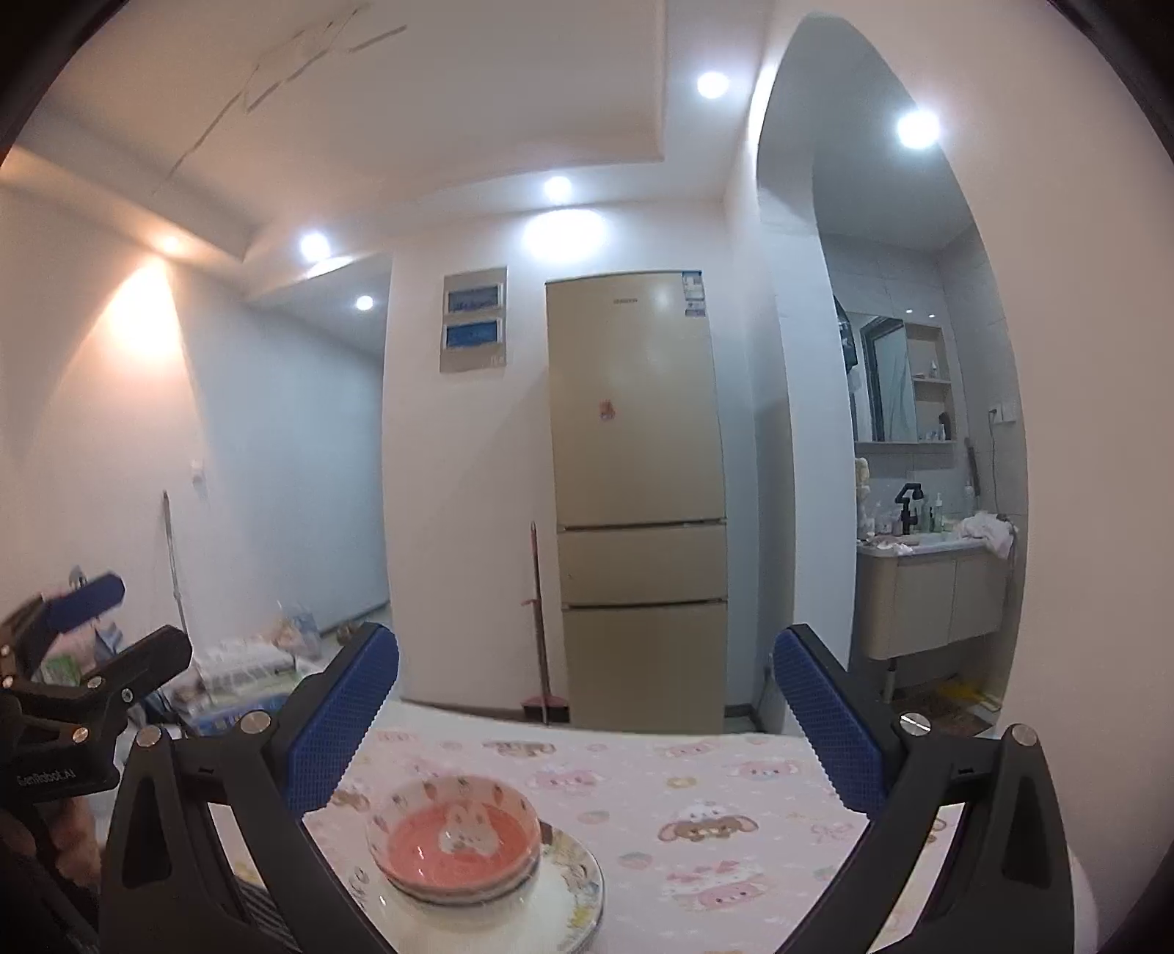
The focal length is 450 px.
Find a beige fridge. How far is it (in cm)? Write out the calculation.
Location: (633, 398)
Opposite edges: (556, 509), (724, 500)
Size in pixels = √((724 - 556)² + (509 - 500)²) = 168 px
True size ≈ 51.5 cm
Distance from the camera = focal length × true size / size in pixels = 450 × 51.5 / 168 = 137.9 cm
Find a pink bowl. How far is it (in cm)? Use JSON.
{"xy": [450, 839], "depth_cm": 26.9}
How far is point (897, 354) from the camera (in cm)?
172.6
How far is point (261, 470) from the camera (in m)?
2.433
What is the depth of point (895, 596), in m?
1.308
